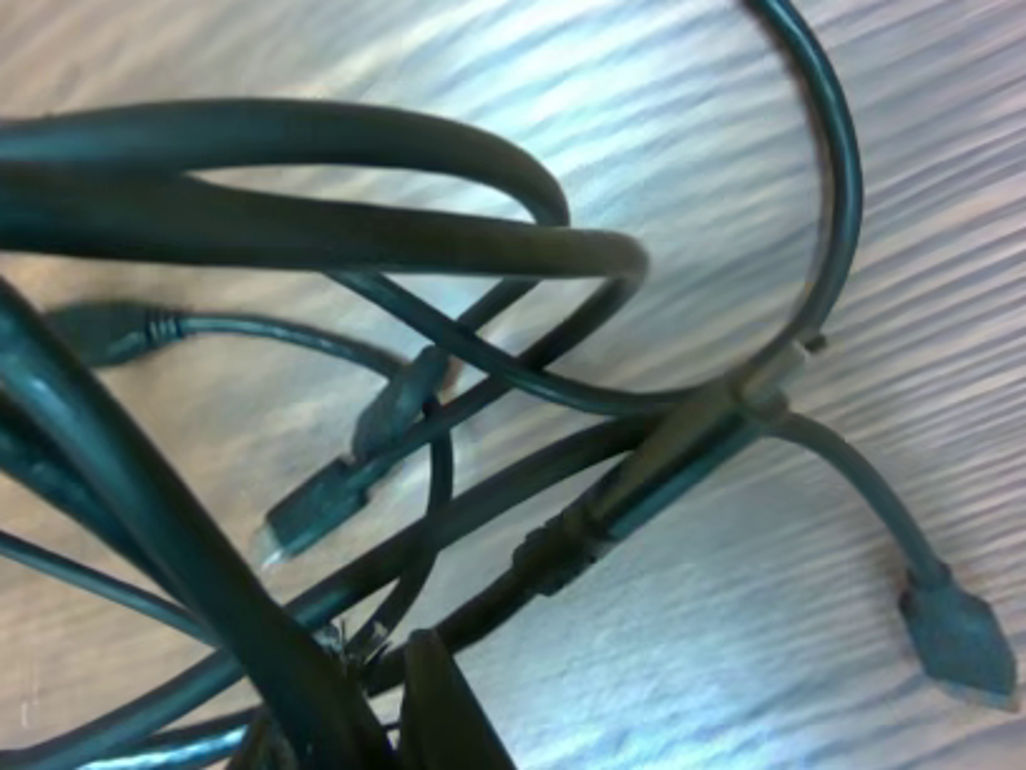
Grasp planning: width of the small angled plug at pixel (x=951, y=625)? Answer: 0.016 m.
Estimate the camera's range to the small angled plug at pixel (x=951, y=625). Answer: 0.164 m.
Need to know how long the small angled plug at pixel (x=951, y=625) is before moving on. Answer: 0.029 m.
